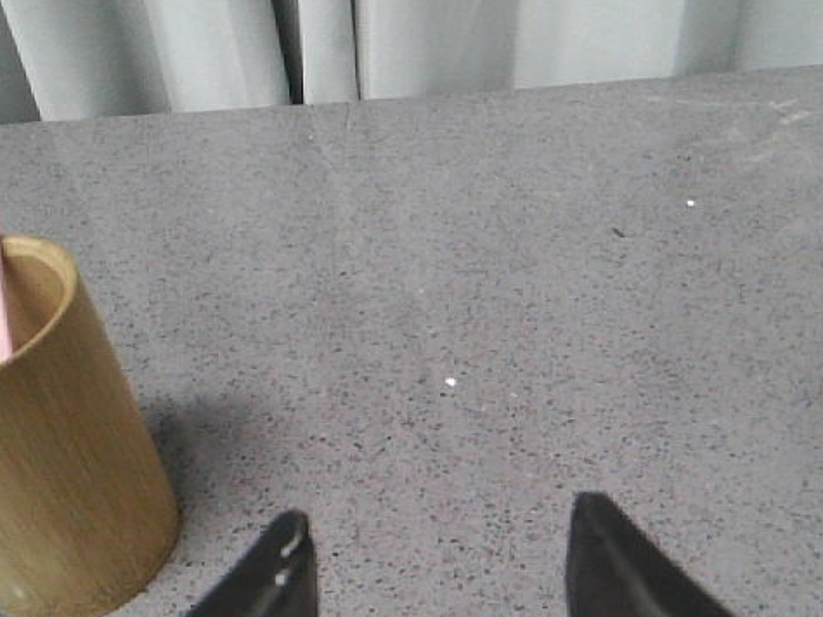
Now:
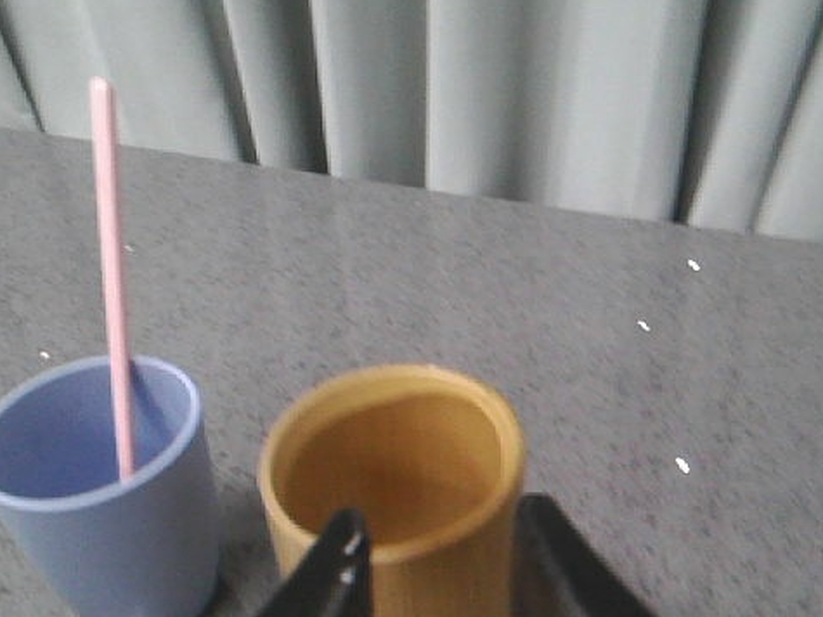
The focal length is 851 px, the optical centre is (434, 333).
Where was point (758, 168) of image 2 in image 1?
[345, 38]
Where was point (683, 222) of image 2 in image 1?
[301, 104]
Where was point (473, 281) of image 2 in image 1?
[103, 195]
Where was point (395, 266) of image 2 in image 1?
[19, 199]
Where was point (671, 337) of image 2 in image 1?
[296, 201]
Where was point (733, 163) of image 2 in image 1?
[323, 37]
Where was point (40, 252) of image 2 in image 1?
out of view
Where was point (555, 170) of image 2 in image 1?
[169, 78]
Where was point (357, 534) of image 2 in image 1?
on the gripper
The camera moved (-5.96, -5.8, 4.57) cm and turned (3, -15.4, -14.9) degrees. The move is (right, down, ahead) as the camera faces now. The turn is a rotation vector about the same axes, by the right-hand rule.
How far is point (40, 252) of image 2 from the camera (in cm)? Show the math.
Same point in image 1: out of view, so can't triangulate
Depth: about 60.1 cm
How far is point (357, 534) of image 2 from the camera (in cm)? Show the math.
Same point in image 1: it moves with the camera, so can't triangulate
Depth: about 10.3 cm
